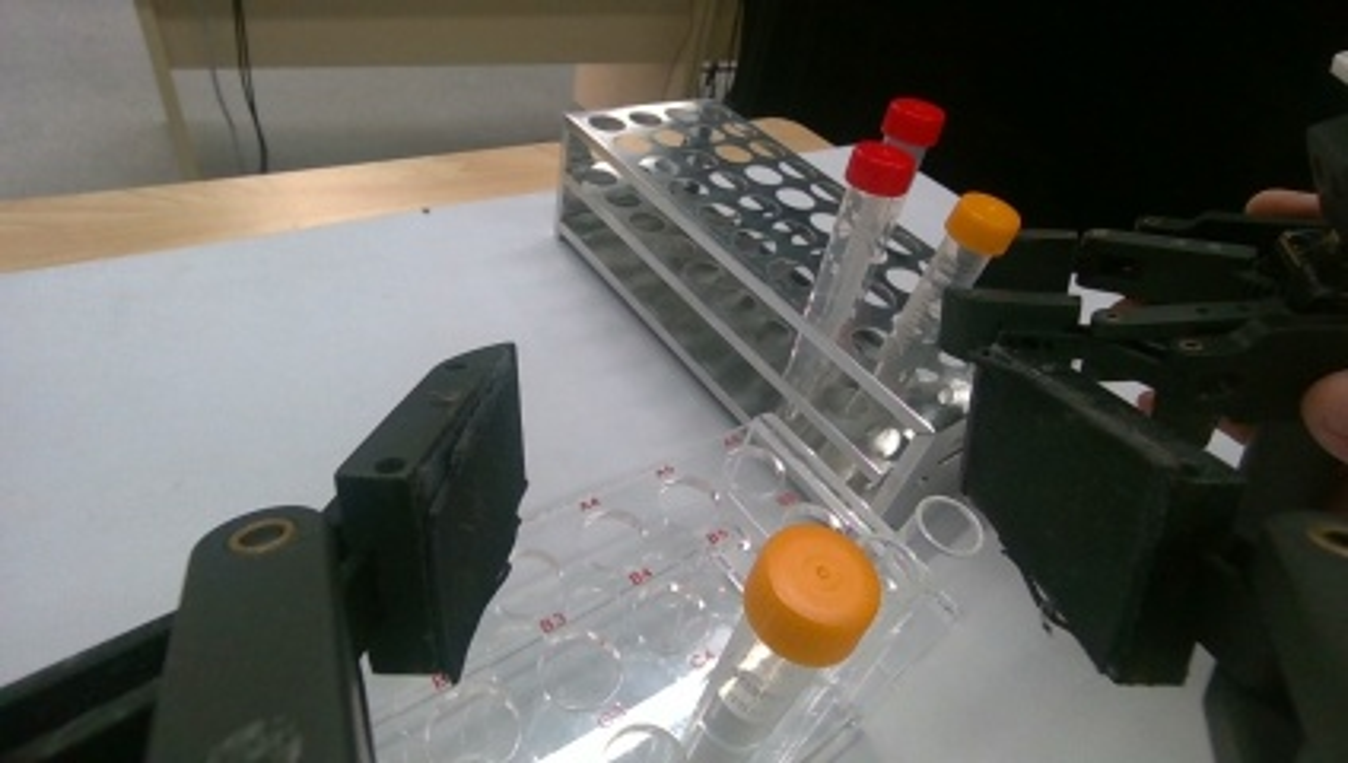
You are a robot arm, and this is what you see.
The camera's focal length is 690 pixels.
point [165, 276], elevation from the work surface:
0.0 cm
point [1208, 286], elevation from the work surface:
12.2 cm
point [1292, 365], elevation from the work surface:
13.1 cm
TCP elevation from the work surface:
14.1 cm
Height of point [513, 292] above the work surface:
0.0 cm
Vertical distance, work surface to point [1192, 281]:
12.1 cm
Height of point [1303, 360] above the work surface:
13.3 cm
